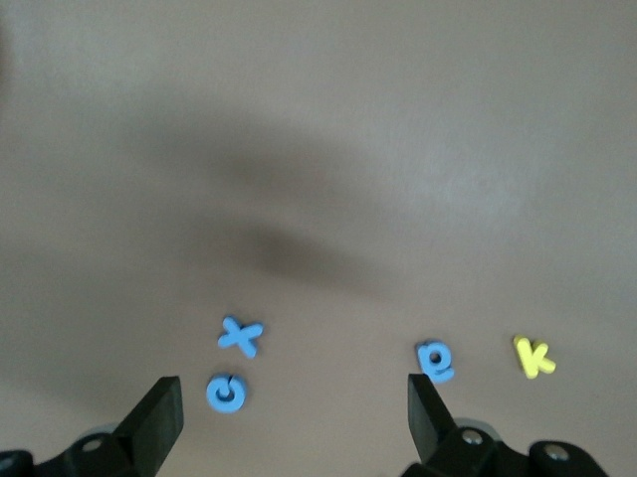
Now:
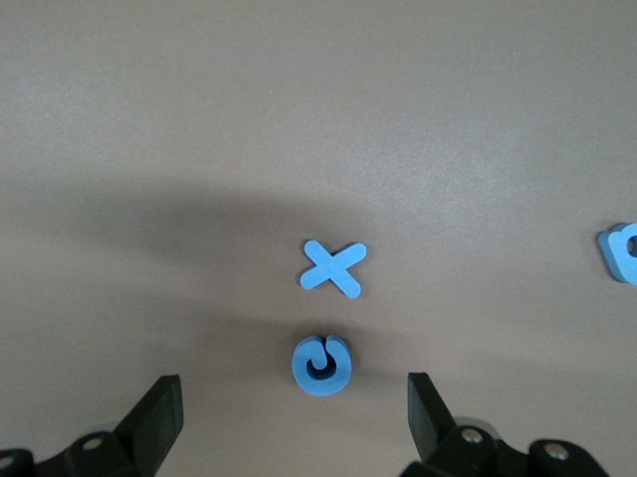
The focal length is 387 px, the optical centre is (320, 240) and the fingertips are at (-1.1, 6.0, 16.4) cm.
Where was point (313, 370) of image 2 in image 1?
[219, 395]
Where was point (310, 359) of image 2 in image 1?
[219, 388]
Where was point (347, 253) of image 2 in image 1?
[250, 329]
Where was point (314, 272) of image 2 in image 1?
[226, 337]
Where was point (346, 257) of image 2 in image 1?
[249, 332]
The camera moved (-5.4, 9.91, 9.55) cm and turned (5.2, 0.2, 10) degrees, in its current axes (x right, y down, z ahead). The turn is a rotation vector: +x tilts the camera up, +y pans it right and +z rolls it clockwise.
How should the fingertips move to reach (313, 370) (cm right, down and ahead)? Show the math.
In image 1: (219, 395)
Lens distortion: small
Without the rotation = (219, 395) rotated by (-5.2, -0.2, -10) degrees = (246, 454)
Parallax in y = 454 − 370 = 84 px
Pixels from centre = 454 − 240 = 214 px
Depth = (focal length × move down − pixels from centre × move ahead) / parallax = (387 × 9.91 − 214 × 9.55) / 84 = (3835.17 − 2043.7) / 84 = 1791.47 / 84 = 21.3 cm
Right of the camera = (x − centre x) × depth / focal length = (313 − 320) × 21.3 / 387 = -0.4 cm
Down from the camera = (y − centre y) × depth / focal length = (370 − 240) × 21.3 / 387 = 7.2 cm
Offset = (right, down, depth) − fingertips = (-0.4, 7.2, 21.3) − (-1.1, 6.0, 16.4) = (0.7, 1.2, 4.9) cm
Between the fingers? no
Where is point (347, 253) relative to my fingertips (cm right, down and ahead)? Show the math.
In image 1: (250, 329)
Lens distortion: small
Without the rotation = (250, 329) rotated by (-5.2, -0.2, -10) degrees = (267, 378)
Parallax in y = 378 − 253 = 125 px
Pixels from centre = 378 − 240 = 138 px
Depth = (focal length × move down − pixels from centre × move ahead) / parallax = (387 × 9.91 − 138 × 9.55) / 125 = (3835.17 − 1317.9) / 125 = 2517.27 / 125 = 20.1 cm
Right of the camera = (x − centre x) × depth / focal length = (347 − 320) × 20.1 / 387 = 1.4 cm
Down from the camera = (y − centre y) × depth / focal length = (253 − 240) × 20.1 / 387 = 0.7 cm
Offset = (right, down, depth) − fingertips = (1.4, 0.7, 20.1) − (-1.1, 6.0, 16.4) = (2.5, -5.3, 3.7) cm
Between the fingers? no
